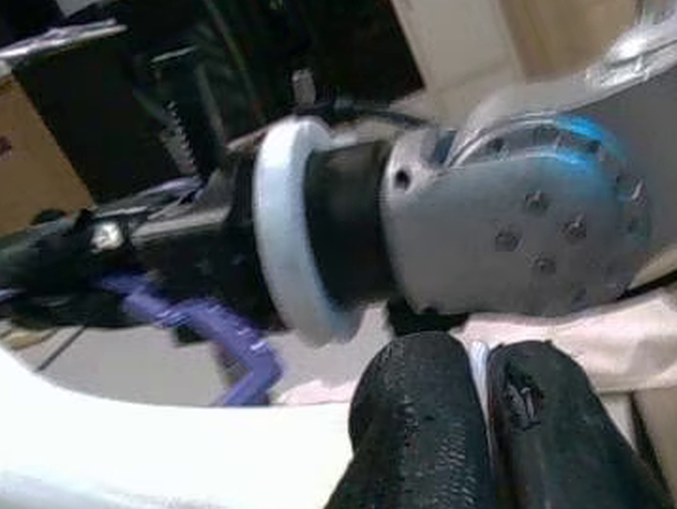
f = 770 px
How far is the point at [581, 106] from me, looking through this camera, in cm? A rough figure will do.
Its depth is about 18 centimeters.

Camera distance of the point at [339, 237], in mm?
Its depth is about 206 millimeters.

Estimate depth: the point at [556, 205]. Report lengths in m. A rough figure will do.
0.19 meters or so.

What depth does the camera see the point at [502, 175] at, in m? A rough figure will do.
0.19 meters, roughly.

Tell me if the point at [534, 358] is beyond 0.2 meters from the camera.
No.

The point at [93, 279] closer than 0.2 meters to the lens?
No.

